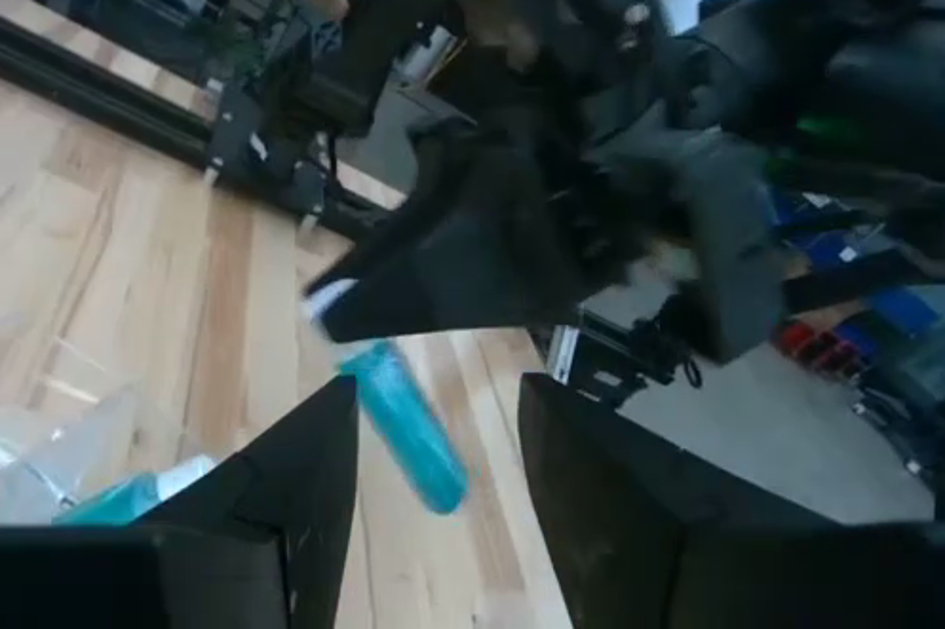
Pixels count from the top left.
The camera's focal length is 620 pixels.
Q1. up or down, end-effector frame, gripper line to the small blue tube at 409,428, how far
A) down: 6 centimetres
B) up: 6 centimetres
A1. A

Q2. From the tips of the fingers, how far forward along the approach axis is the small blue tube at 409,428?
A) 9 centimetres
B) 3 centimetres
C) 2 centimetres
D) 5 centimetres
A2. A

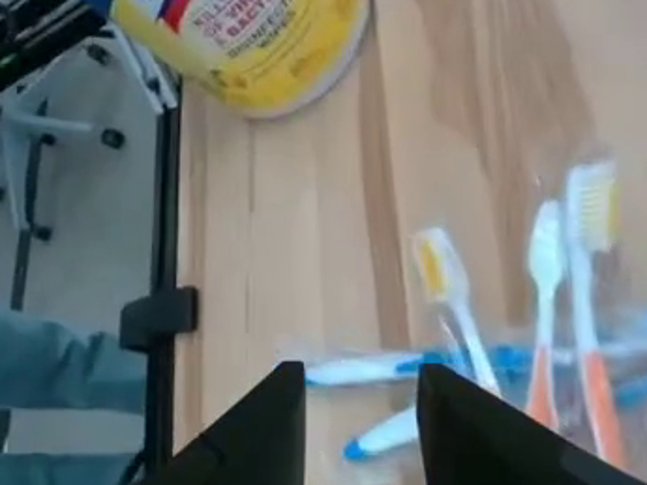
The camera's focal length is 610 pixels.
Q3. From the tips of the fingers, how far forward along the approach axis is the toothbrush at 593,178?
A) 19 centimetres
B) 11 centimetres
A3. B

